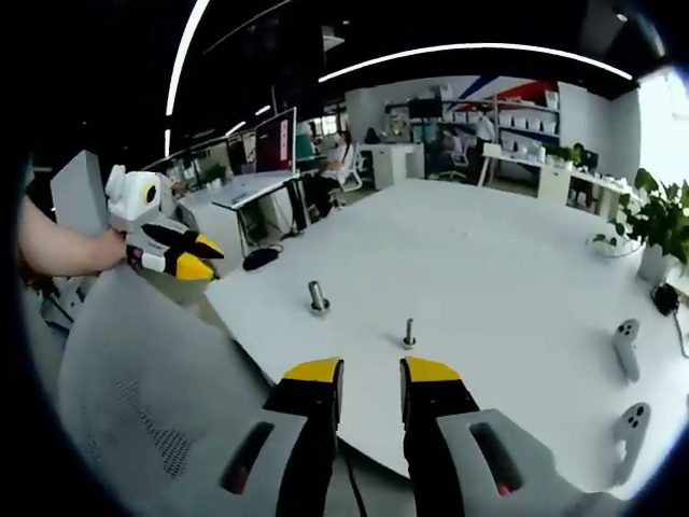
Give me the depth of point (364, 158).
395 centimeters

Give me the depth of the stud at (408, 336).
31 centimeters

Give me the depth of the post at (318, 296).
38 centimeters

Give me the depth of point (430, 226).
67 centimeters

